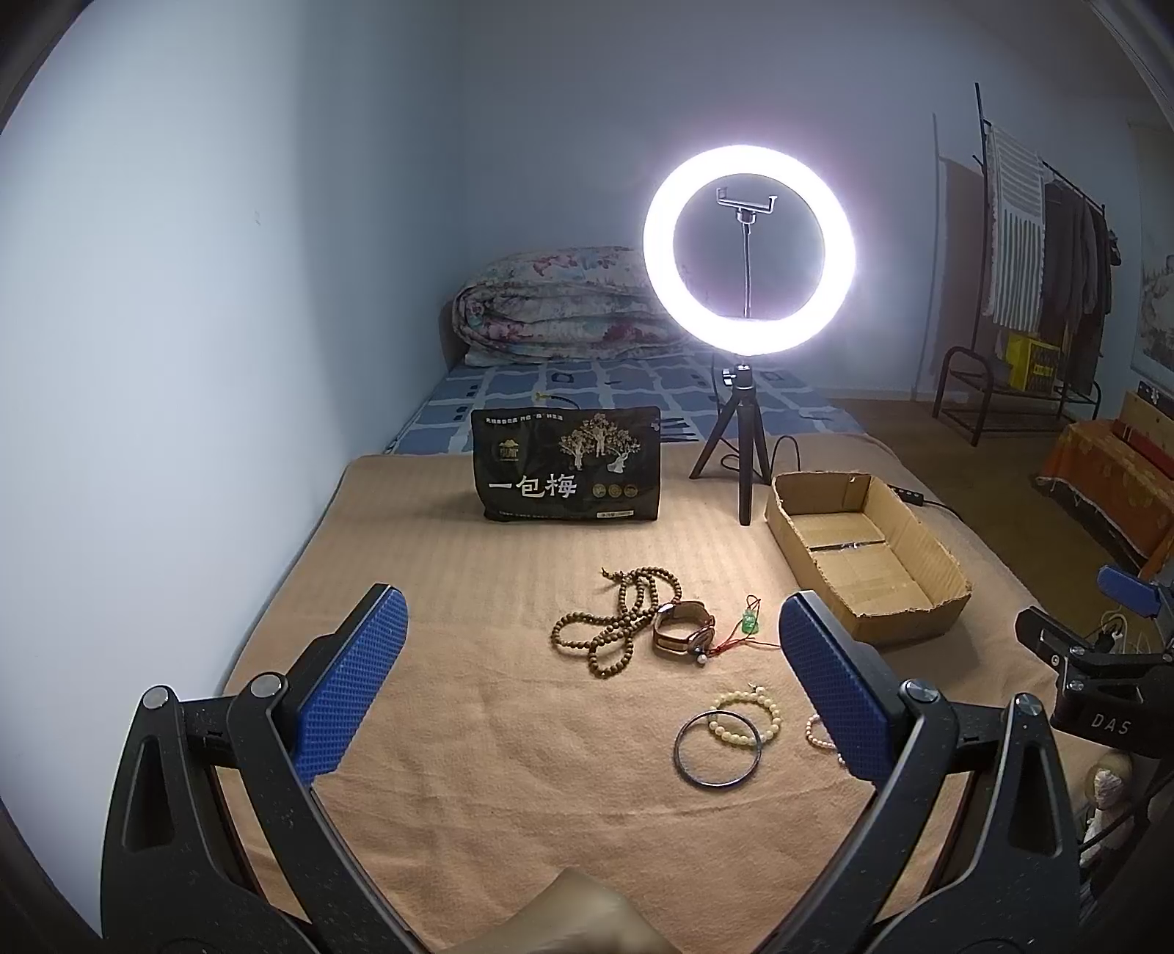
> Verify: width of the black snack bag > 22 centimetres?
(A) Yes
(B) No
(B)
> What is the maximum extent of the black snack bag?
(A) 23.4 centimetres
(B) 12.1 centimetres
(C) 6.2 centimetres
(A)
